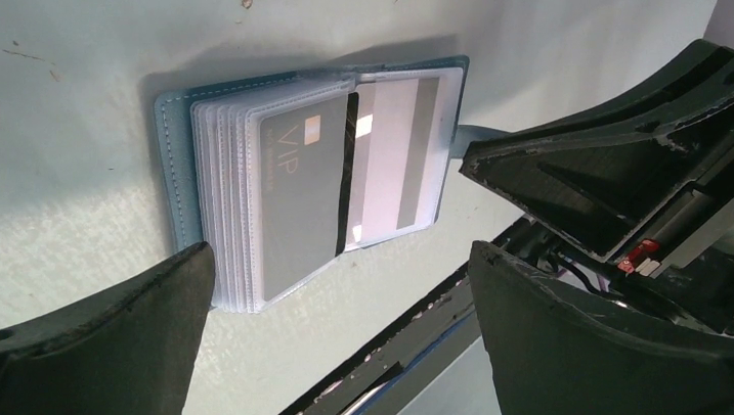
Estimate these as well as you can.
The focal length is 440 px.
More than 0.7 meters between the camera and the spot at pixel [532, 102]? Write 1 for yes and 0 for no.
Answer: 0
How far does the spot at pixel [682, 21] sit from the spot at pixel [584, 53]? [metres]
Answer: about 0.190 meters
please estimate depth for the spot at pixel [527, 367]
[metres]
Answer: about 0.104 meters
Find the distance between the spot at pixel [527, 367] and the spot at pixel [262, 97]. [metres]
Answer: about 0.118 meters
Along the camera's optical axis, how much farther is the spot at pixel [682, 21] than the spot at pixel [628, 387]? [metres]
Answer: about 0.369 meters
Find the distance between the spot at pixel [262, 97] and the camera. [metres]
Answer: about 0.155 meters
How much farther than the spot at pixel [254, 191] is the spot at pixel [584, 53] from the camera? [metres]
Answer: about 0.174 meters
